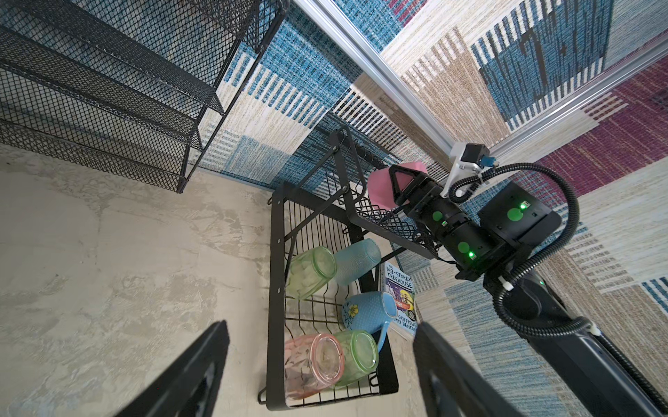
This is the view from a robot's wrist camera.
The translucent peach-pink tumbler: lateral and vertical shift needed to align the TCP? 0.01 metres left, 0.25 metres down
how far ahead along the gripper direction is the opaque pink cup 0.35 metres
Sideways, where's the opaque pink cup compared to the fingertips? 0.11 metres right
